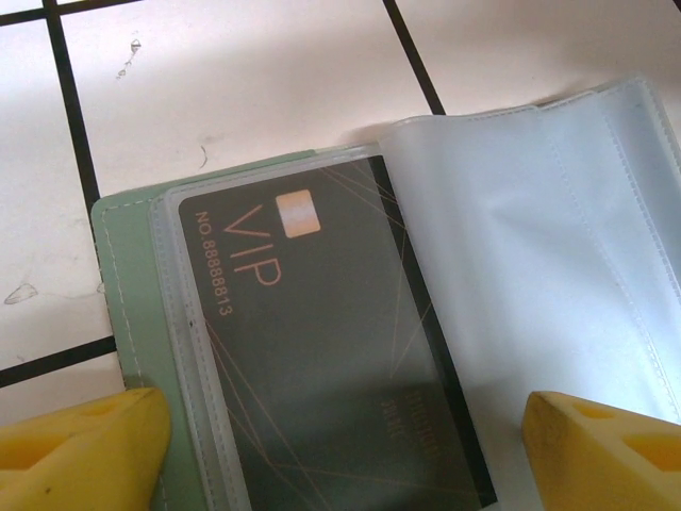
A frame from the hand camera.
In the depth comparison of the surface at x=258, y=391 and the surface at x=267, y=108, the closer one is the surface at x=258, y=391.
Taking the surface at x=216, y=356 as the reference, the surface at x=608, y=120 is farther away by 2.8 centimeters.
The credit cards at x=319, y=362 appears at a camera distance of 9.7 centimeters.
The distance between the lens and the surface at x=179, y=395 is 9.5 centimeters.
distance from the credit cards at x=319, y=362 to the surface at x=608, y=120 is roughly 10.9 centimeters
